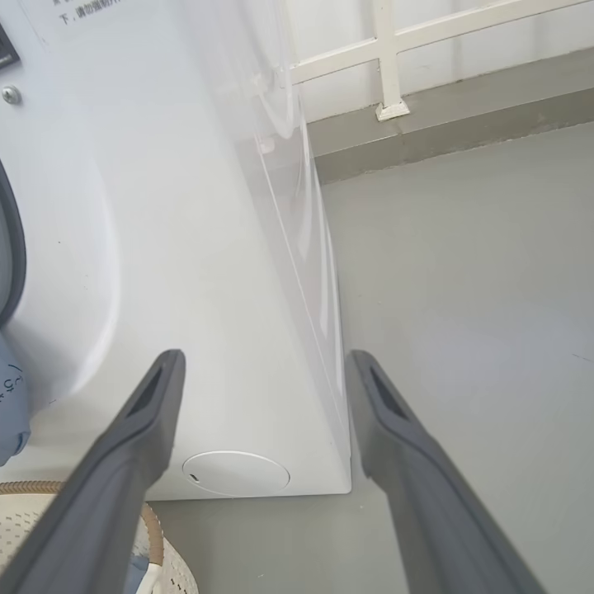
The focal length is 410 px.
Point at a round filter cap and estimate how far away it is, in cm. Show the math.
Location: (236, 473)
Edges: (183, 474), (289, 474)
Size in the image = 289 − 183 = 106 px
Real size ≈ 10.3 cm
Depth = focal length × real size ÷ size in the image = 410 × 10.3 ÷ 106 = 39.8 cm
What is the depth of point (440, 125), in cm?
79.6
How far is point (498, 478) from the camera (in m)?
0.382
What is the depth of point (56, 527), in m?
0.060
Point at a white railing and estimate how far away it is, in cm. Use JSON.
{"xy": [384, 57], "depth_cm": 81.1}
